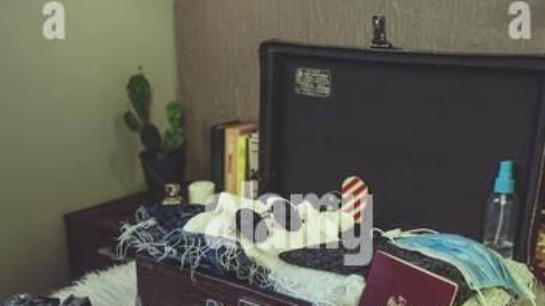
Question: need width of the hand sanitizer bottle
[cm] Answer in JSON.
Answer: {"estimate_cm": 4}

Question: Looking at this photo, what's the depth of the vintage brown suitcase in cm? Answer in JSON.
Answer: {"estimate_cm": 126}

